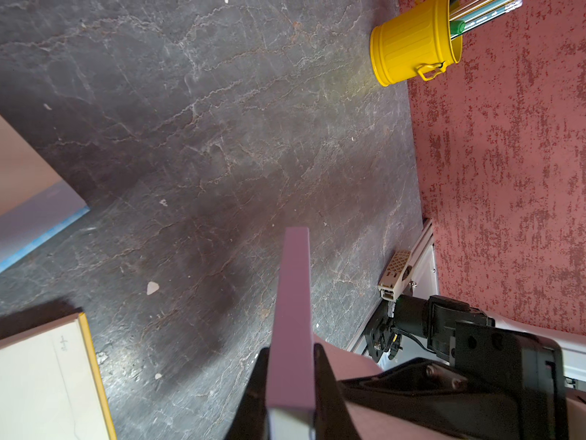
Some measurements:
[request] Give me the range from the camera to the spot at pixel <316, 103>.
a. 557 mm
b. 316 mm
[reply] b
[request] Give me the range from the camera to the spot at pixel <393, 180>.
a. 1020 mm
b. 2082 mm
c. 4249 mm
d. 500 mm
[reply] d
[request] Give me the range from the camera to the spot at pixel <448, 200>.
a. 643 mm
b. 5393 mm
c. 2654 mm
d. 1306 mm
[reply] a
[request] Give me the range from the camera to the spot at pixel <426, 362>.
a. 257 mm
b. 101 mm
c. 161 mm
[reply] c
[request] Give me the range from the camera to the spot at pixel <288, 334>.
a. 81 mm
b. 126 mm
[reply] a
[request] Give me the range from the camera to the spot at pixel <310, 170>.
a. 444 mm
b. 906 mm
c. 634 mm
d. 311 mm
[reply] d
